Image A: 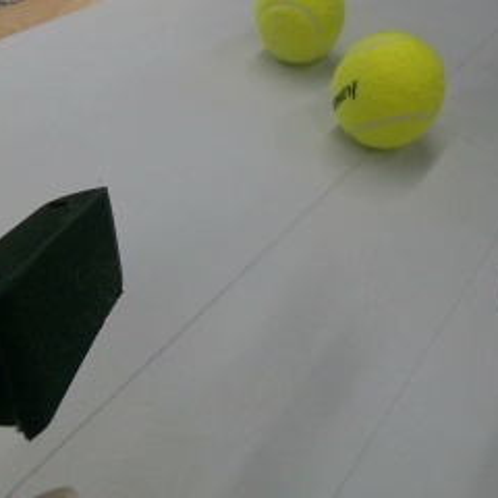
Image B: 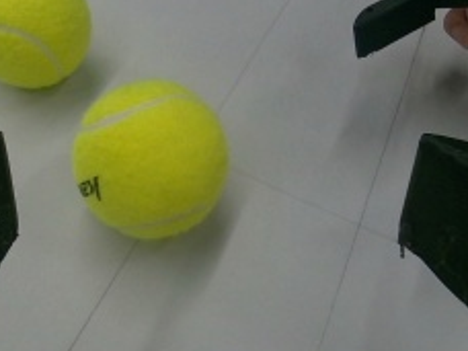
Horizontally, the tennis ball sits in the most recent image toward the left.
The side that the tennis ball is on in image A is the right.
